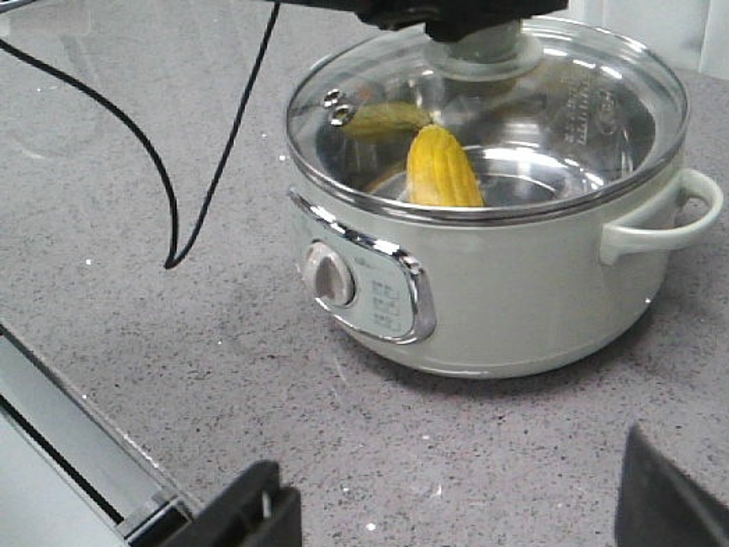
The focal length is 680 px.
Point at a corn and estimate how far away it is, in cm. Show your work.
Location: (440, 177)
Opposite edges: (406, 166), (470, 166)
Span in the image = 470 - 406 = 64 px
True span ≈ 4.3 cm
Depth = focal length × true span / span in the image = 680 × 4.3 / 64 = 45.7 cm
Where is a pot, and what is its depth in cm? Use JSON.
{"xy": [591, 98], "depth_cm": 46.9}
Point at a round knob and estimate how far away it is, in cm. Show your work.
Location: (329, 281)
Opposite edges: (306, 255), (351, 299)
Span in the image = √((351 - 306)² + (299 - 255)²) = 63 px
True span ≈ 3.6 cm
Depth = focal length × true span / span in the image = 680 × 3.6 / 63 = 38.9 cm
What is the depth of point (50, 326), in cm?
49.8
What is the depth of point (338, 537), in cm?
36.7
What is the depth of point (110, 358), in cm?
47.2
